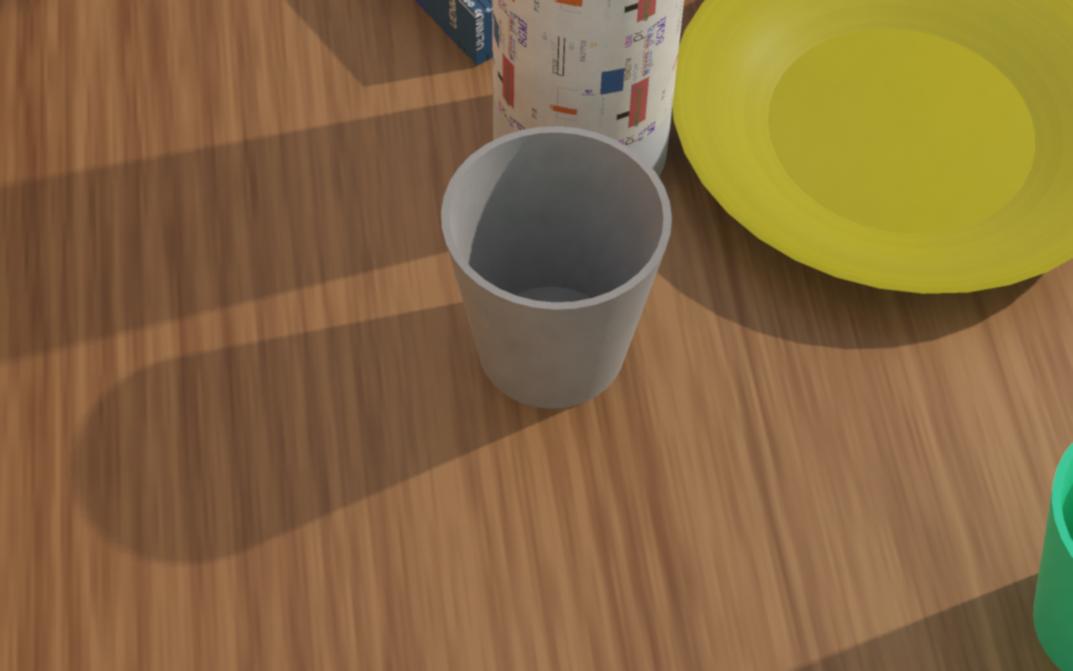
1. What's the camera's distance to the spot at pixel (x=485, y=258)?
a. 791 mm
b. 347 mm
c. 1195 mm
d. 524 mm
a
2. What's the camera's distance to the plate @ (x=888, y=133)?
a. 873 mm
b. 1225 mm
c. 622 mm
a
3. What's the camera's distance to the cup @ (x=554, y=249)?
a. 808 mm
b. 1665 mm
c. 1160 mm
a
4. What's the camera's distance to the spot at pixel (x=590, y=482)?
a. 3330 mm
b. 1608 mm
c. 375 mm
d. 776 mm
d
5. What's the camera's distance to the spot at pixel (x=816, y=147)?
a. 224 mm
b. 868 mm
c. 1708 mm
d. 441 mm
b
